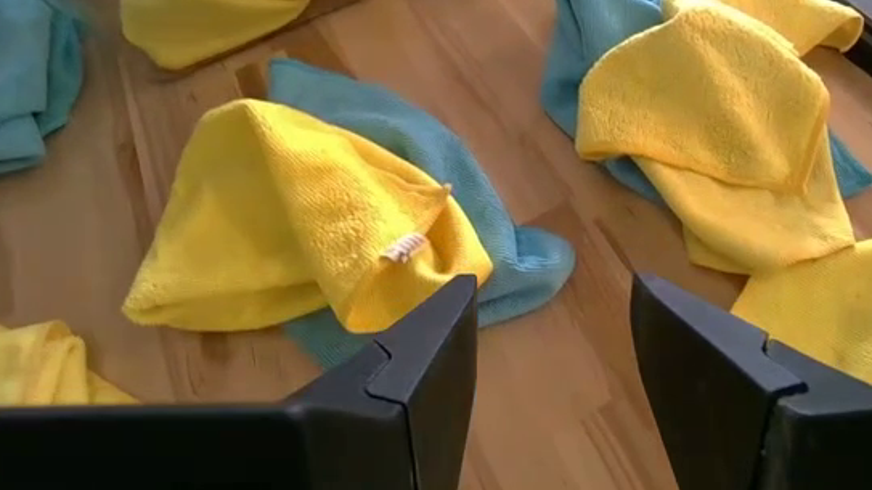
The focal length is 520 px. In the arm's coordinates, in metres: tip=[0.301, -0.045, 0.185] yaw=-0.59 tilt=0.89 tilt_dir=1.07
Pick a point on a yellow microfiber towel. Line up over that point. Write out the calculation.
Yellow microfiber towel: at (307, 224)
Going straight down, the gripper lands at: (573, 424)
Offset right in the picture ≈ -0.136 m
Offset up in the picture ≈ 0.091 m
Picture right, in the arm's axes = (cos(yaw), sin(yaw)) = (cos(-0.59), sin(-0.59)) = (0.831, -0.556)
Picture up, in the arm's axes = (-sin(yaw), cos(yaw)) = (0.556, 0.831)
Move = offset right × picture right + offset up × picture up = -0.136 × (0.831, -0.556) + 0.091 × (0.556, 0.831) = (-0.062, 0.151) m
Target = tip + move = (0.301, -0.045) + (-0.062, 0.151) = (0.239, 0.106) m
Length of the move = √((-0.062)² + 0.151²) = 0.163 m
Lined up to begin with (within 0.02 m)? 0.163 ≥ 0.02, so no
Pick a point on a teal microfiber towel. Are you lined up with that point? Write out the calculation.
Teal microfiber towel: at (358, 106)
Going straight down, the gripper lands at: (573, 424)
Offset right in the picture ≈ -0.140 m
Offset up in the picture ≈ 0.206 m
Picture right, in the arm's axes = (cos(yaw), sin(yaw)) = (cos(-0.59), sin(-0.59)) = (0.831, -0.556)
Picture up, in the arm's axes = (-sin(yaw), cos(yaw)) = (0.556, 0.831)
Move = offset right × picture right + offset up × picture up = -0.140 × (0.831, -0.556) + 0.206 × (0.556, 0.831) = (-0.002, 0.249) m
Target = tip + move = (0.301, -0.045) + (-0.002, 0.249) = (0.299, 0.204) m
Length of the move = √((-0.002)² + 0.249²) = 0.249 m
Lined up (within 0.02 m)? 0.249 ≥ 0.02, so no
